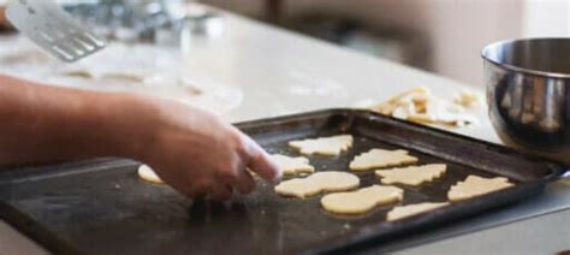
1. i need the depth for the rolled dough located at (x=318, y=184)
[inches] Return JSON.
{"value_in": 63.3}
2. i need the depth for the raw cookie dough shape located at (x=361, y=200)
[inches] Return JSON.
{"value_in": 61.1}
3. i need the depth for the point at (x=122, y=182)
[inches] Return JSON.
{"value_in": 64.1}
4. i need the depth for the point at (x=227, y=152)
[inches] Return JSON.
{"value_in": 59.6}
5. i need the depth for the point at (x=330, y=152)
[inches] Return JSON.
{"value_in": 68.3}
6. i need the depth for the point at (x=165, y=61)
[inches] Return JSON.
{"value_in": 92.4}
